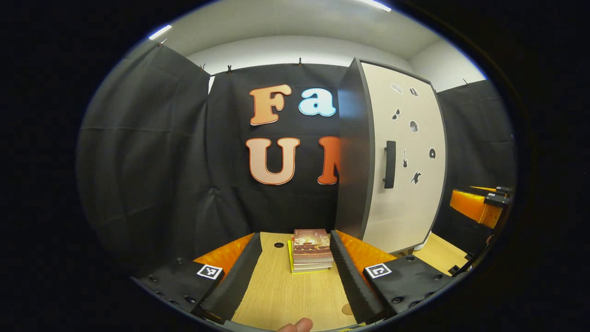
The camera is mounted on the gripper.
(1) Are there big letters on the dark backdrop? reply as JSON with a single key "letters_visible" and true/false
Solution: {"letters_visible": true}
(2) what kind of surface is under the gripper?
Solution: It's a light wood-coloured surface.
(3) In this picture, how far from the camera is the point at column 289, row 116?
Solution: 87.0 cm
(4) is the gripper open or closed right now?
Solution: It's open
(5) Estimate the camera's range to the cabinet located at column 396, row 157.
Solution: 36.5 cm
(6) Which one is deeper in the image, the point at column 397, row 157 or the point at column 353, row 147?
Solution: the point at column 353, row 147
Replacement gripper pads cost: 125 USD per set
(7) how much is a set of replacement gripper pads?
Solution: A set of replacement gripper pads costs 125 USD.
